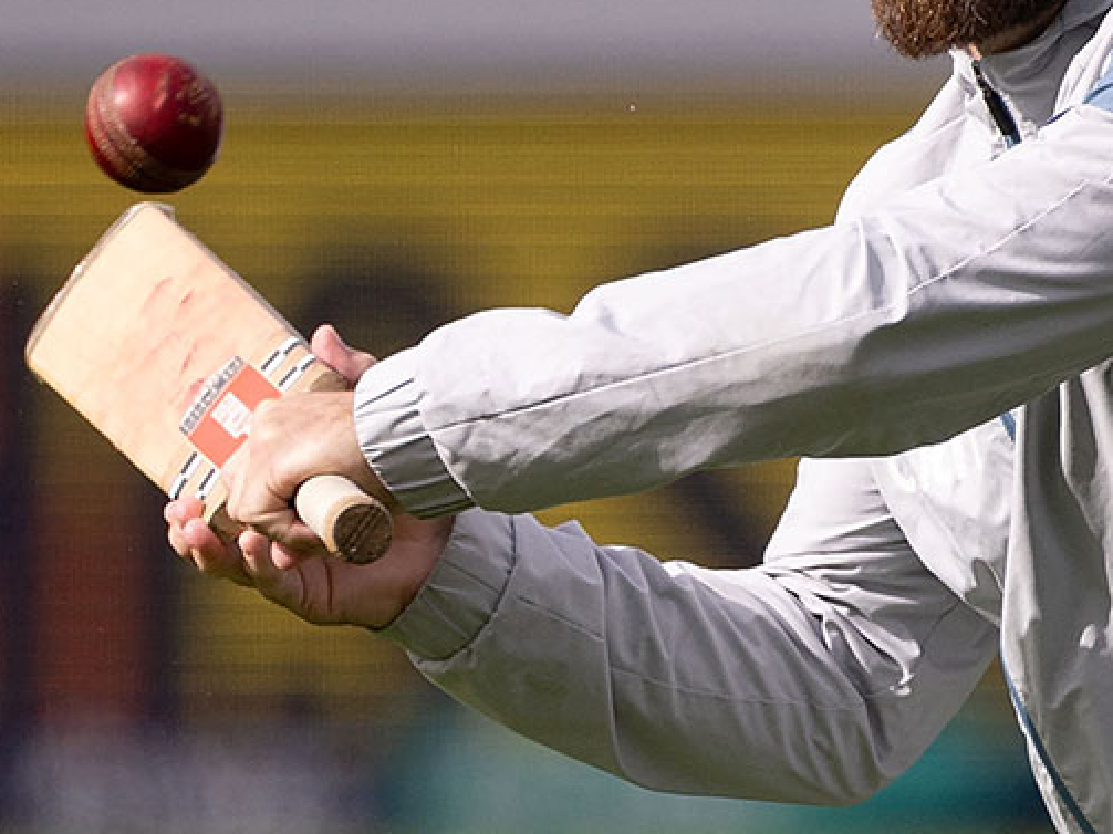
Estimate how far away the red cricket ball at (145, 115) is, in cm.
1228.7
